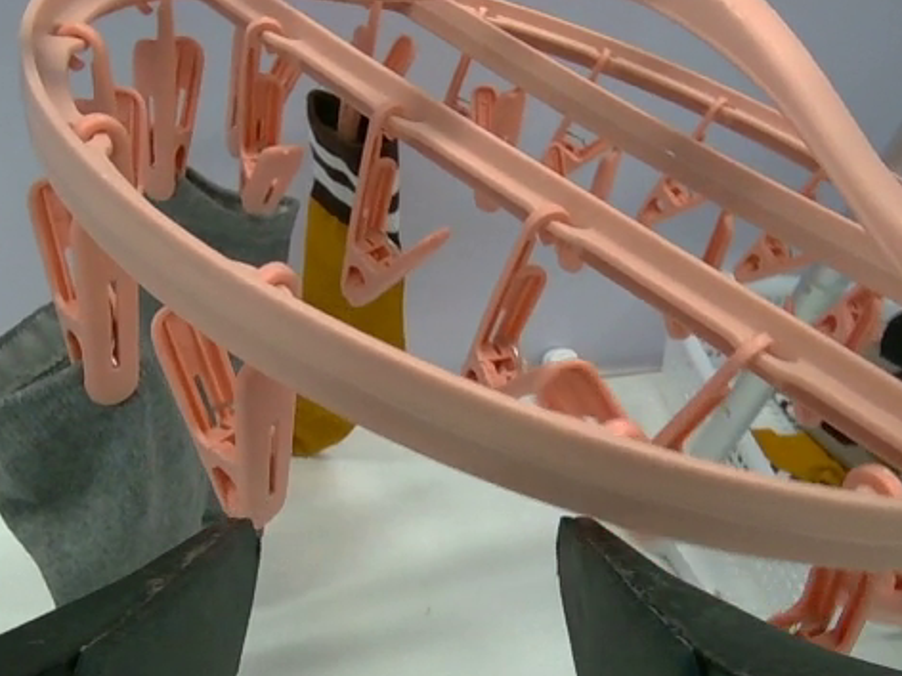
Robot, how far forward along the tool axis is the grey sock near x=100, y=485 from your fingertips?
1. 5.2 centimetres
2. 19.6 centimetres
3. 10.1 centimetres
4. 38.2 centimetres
1.

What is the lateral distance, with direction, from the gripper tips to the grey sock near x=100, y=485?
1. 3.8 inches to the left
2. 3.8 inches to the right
1.

